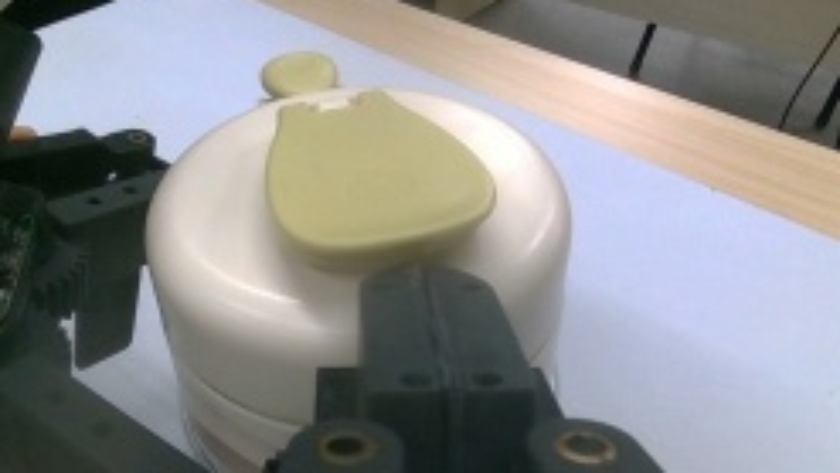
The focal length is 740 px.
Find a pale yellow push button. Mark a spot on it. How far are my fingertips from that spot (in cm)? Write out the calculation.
Where the fingertips would meet: pixel (411, 325), depth ≈ 11.2 cm
Pale yellow push button: pixel (382, 188), depth ≈ 10.4 cm
Ahead = object depth − fingertip depth = 10.4 − 11.2 = -0.8 cm
Right of the fingertips ≈ -0.5 cm
Down from the fingertips ≈ -2.0 cm
Distance = √(ahead² + right² + down²) = √((-0.8)² + (-0.5)² + (-2.0)²) = 2.2 cm
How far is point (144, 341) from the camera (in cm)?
26.6
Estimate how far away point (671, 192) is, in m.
0.313
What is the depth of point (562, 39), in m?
1.914
